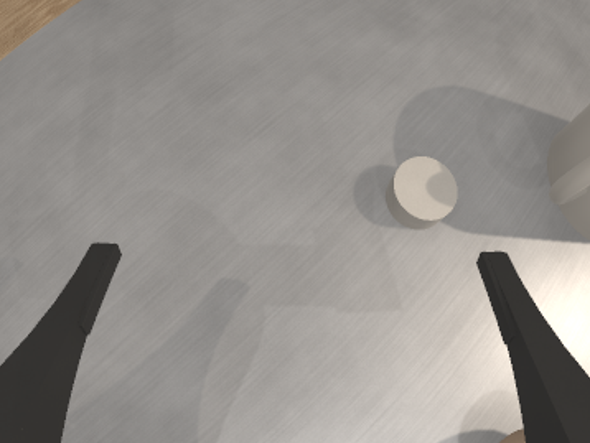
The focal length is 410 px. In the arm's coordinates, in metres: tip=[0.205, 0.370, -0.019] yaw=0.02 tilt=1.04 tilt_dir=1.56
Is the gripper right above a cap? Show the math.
Cap: at (421, 193)
Where the gripper would land if lowered vertically: (289, 291)
Gap right in the picture ≈ 0.058 m
Gap up in the picture ≈ 0.043 m
Picture right, in the arm's axes = (cos(yaw), sin(yaw)) = (cos(0.02), sin(0.02)) = (1.000, 0.020)
Picture up, in the arm's axes = (-sin(yaw), cos(yaw)) = (-0.020, 1.000)
Move = gap right * picture right + gap up * picture up = 0.058 * (1.000, 0.020) + 0.043 * (-0.020, 1.000) = (0.057, 0.044) m
New position = tip + move = (0.205, 0.370) + (0.057, 0.044) = (0.262, 0.414) m
Length of the move = sqrt(0.057^2 + 0.044^2) = 0.072 m
Lined up (within 0.02 m)? 0.072 >= 0.02, so no
